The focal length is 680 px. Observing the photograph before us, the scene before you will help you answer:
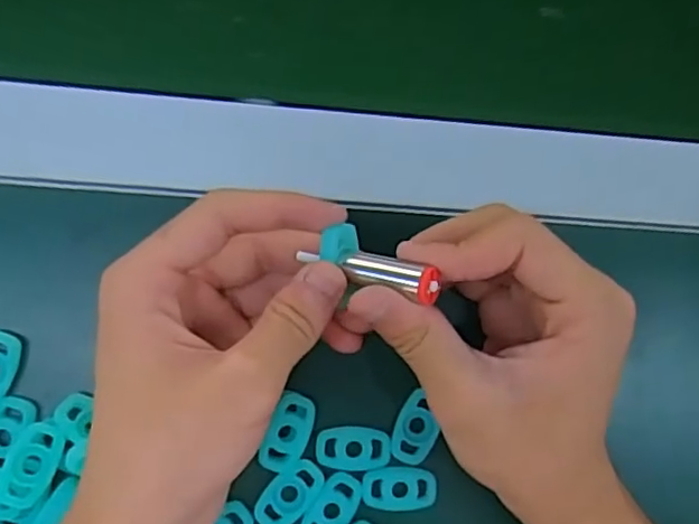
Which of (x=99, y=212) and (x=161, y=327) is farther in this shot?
(x=99, y=212)

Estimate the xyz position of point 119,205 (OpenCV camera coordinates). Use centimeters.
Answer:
(-10.1, -2.5, 30.3)

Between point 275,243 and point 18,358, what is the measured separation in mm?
115

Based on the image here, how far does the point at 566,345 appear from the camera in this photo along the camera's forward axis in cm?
23.1

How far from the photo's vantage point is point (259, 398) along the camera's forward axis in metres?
0.221

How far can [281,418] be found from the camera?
0.282 metres

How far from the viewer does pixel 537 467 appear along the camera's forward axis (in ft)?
0.791

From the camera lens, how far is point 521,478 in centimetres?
24.4

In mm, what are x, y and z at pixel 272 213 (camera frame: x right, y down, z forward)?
(-28, -18, 247)

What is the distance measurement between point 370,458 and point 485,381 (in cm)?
7.6

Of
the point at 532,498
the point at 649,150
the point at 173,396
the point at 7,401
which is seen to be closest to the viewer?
the point at 173,396

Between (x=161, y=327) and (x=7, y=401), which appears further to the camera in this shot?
(x=7, y=401)

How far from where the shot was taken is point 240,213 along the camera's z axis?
245 millimetres

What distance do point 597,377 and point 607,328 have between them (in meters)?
0.019

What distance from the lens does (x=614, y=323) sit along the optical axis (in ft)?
0.753

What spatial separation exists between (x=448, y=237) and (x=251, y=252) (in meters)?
0.079

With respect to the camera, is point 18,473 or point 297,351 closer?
point 297,351

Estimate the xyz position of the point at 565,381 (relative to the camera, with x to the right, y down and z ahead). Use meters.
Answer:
(0.075, 0.042, 0.233)

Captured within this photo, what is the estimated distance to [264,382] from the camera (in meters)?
0.224

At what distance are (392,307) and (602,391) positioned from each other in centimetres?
8.1

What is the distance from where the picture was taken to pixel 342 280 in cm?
24.5

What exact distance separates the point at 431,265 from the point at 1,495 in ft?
0.612

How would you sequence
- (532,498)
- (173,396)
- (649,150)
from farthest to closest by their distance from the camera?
(649,150) → (532,498) → (173,396)
